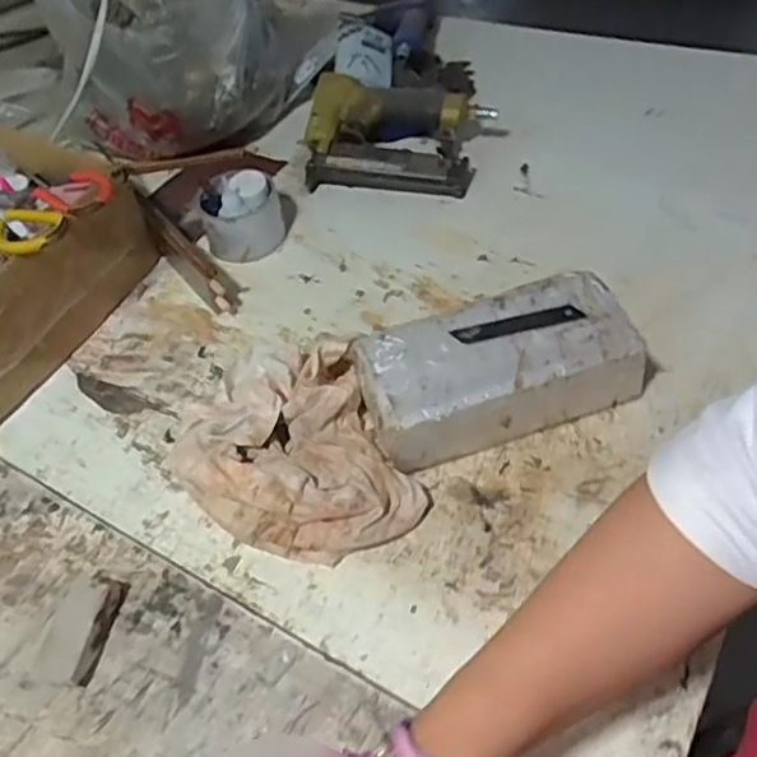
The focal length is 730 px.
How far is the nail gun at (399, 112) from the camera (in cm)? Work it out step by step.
Edge pixels: (315, 88), (496, 117)
Real span ≈ 20.1 cm
Apparent span = √((496 − 315)² + (117 − 88)²) = 183 px
Depth = focal length × real span ÷ apparent span = 730 × 20.1 ÷ 183 = 80.2 cm
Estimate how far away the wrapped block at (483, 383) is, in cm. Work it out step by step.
Edge pixels: (368, 411), (634, 325)
Real span ≈ 21.9 cm
Apparent span = √((634 − 368)² + (411 − 325)²) = 280 px
Depth = focal length × real span ÷ apparent span = 730 × 21.9 ÷ 280 = 57.1 cm
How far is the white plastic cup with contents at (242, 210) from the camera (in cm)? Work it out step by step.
Edge pixels: (242, 169), (242, 263)
Real span ≈ 9.5 cm
Apparent span = 263 − 169 = 94 px
Depth = focal length × real span ÷ apparent span = 730 × 9.5 ÷ 94 = 73.8 cm
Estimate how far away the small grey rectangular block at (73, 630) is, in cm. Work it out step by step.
Edge pixels: (101, 576), (55, 684)
Real span ≈ 7.8 cm
Apparent span = √((101 − 55)² + (684 − 576)²) = 117 px
Depth = focal length × real span ÷ apparent span = 730 × 7.8 ÷ 117 = 48.7 cm
